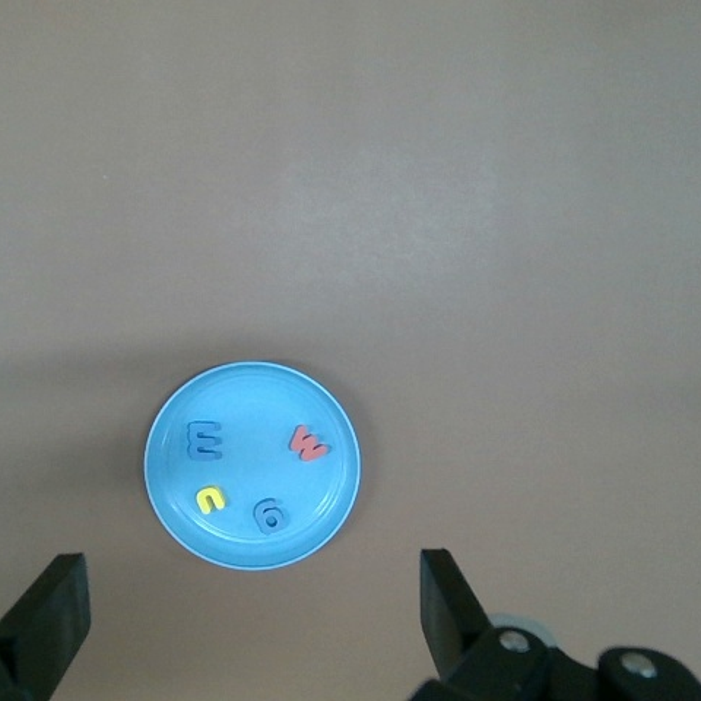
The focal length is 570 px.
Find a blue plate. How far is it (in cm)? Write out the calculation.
Location: (251, 463)
Opposite edges: (145, 465), (359, 465)
Size in the image = 359 - 145 = 214 px
Actual size ~ 19.6 cm
Distance = focal length * actual size / size in the image = 570 * 19.6 / 214 = 52.2 cm
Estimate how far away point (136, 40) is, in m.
0.494
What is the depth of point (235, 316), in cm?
52.3
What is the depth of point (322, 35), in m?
0.495
